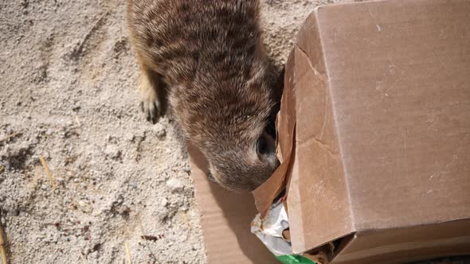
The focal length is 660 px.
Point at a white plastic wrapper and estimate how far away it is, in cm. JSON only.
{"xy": [273, 230], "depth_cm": 51.7}
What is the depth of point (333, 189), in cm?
42.8
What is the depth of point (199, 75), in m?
0.55
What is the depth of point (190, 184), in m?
0.63
